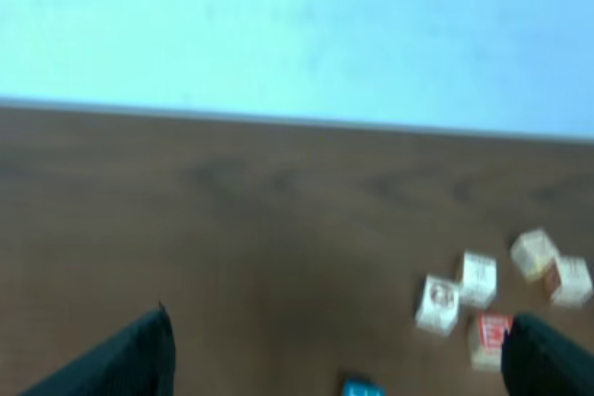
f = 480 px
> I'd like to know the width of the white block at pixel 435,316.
Probably around 1.3 in.
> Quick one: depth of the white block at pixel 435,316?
Looks like 16.0 in.
